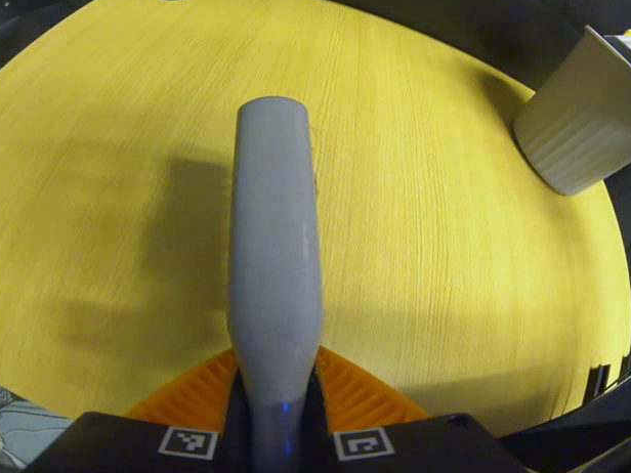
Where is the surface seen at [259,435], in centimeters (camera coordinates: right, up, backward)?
(-1.7, -8.2, -9.6)

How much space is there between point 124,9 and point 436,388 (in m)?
0.574

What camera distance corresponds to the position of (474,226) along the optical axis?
27.2 cm

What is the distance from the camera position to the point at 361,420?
9.0cm

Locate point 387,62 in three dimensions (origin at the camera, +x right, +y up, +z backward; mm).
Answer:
(96, 237, -344)

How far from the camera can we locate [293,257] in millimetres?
116

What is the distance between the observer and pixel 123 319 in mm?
164

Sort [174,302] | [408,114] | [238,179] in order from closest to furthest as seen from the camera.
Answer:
[238,179]
[174,302]
[408,114]

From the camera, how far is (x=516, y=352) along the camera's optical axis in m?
0.233

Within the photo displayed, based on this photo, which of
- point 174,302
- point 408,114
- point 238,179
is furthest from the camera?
point 408,114

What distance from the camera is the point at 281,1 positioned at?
35.6 cm

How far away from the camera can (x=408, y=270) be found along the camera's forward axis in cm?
23.5

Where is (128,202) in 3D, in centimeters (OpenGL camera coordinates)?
(-12.5, 2.4, -19.3)

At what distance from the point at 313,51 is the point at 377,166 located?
18.2 centimetres

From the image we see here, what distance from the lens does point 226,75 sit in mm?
265

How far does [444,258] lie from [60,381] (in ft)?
0.940

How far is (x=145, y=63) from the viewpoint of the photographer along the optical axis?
0.246m

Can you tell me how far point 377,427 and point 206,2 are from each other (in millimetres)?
506

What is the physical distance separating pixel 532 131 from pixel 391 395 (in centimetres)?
38.6

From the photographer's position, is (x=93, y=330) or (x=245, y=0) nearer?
(x=93, y=330)

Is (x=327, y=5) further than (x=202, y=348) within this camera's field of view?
Yes

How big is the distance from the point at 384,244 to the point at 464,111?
0.811 ft
